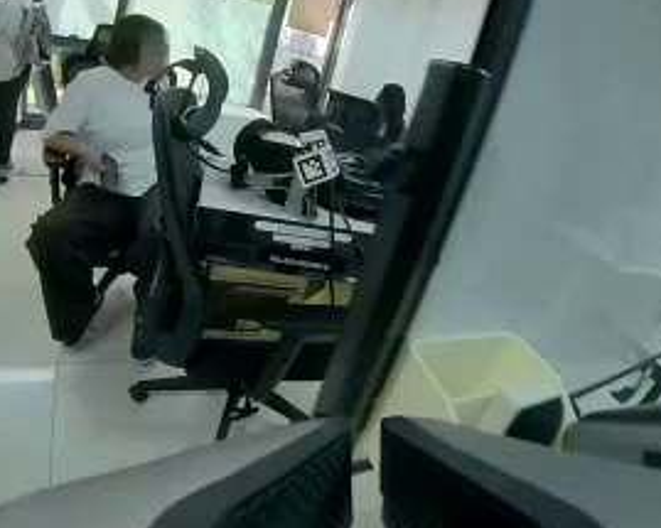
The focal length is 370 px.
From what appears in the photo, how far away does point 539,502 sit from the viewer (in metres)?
0.06

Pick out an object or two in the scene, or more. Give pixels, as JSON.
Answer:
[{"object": "box", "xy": [480, 379]}]

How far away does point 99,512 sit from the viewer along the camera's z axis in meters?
0.06

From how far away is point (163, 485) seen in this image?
2.69 inches

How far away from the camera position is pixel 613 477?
0.189 ft

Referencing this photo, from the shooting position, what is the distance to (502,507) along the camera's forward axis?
0.195 feet
